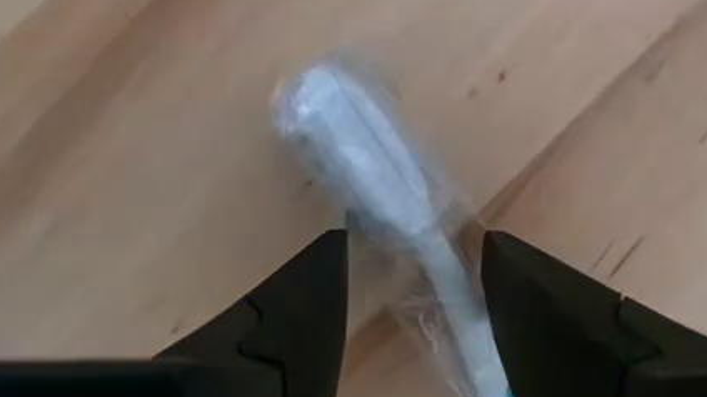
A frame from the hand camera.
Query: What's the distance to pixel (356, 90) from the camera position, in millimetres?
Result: 108 mm
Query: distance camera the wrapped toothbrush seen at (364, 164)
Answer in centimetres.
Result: 10.8 cm
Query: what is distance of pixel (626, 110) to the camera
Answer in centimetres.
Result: 11.6 cm
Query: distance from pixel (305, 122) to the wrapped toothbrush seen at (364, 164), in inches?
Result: 0.6 in
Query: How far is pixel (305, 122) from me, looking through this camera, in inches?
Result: 4.2 in
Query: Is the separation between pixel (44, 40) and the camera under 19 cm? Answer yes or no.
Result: yes
